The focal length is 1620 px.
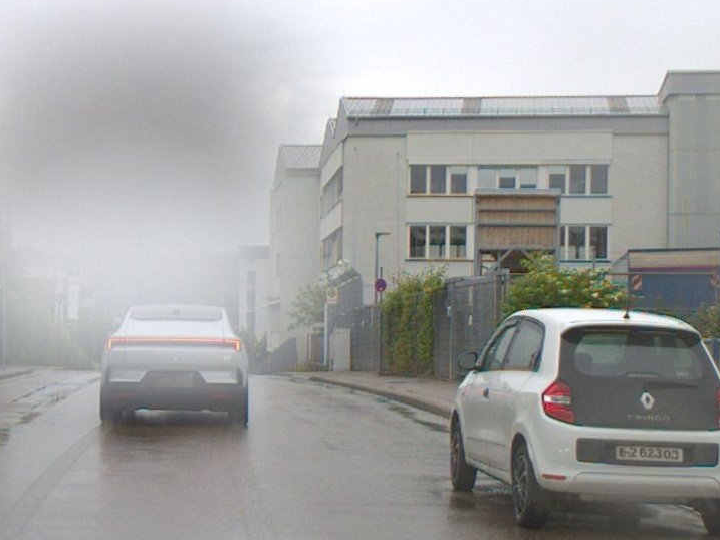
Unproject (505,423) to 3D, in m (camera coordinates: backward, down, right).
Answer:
(-12.86, 1.15, 1.13)

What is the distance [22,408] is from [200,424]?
17.6 ft

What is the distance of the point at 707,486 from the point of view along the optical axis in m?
11.7

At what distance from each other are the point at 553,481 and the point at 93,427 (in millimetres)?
9270

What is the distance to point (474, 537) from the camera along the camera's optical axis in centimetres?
1120

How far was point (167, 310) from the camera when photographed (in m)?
20.9

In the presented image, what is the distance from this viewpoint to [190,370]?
20.2m

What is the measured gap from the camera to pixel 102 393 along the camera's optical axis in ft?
66.5

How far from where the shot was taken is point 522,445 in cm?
1215

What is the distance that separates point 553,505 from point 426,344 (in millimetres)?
30060

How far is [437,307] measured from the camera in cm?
4088

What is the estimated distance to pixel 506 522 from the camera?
11.8 meters

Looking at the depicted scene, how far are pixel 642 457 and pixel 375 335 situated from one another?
4200 cm

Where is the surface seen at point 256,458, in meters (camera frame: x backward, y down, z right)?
(-15.80, 1.75, -1.01)

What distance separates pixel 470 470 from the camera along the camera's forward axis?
14.4 metres

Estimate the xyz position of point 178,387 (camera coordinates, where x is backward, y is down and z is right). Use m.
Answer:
(-20.23, 1.41, -2.28)
